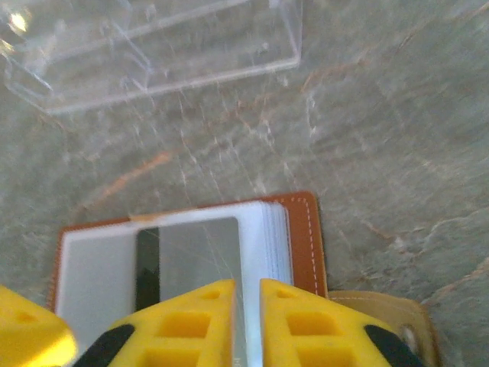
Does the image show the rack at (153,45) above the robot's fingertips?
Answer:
Yes.
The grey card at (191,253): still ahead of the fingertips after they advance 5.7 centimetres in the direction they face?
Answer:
no
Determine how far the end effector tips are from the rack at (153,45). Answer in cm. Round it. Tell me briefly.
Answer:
About 17 centimetres from the rack at (153,45).
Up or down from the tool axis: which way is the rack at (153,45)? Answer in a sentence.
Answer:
You'd move up.
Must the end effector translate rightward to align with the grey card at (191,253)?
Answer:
no
